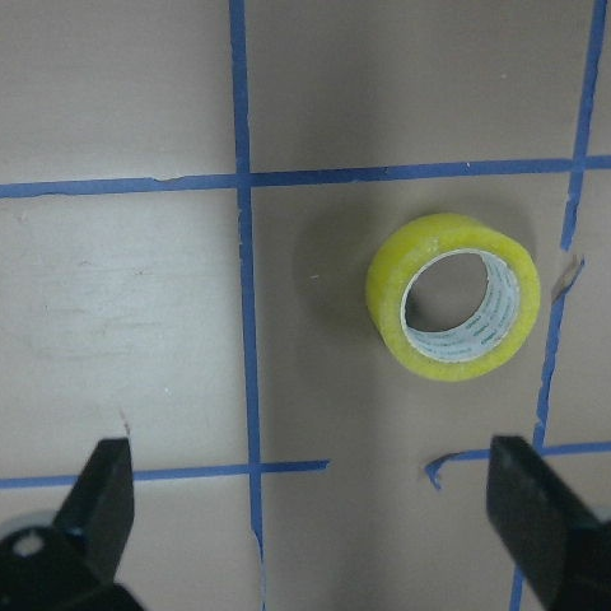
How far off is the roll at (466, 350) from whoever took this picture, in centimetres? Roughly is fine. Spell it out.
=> Forty-three centimetres.
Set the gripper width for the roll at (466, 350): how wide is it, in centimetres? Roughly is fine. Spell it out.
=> Twelve centimetres.
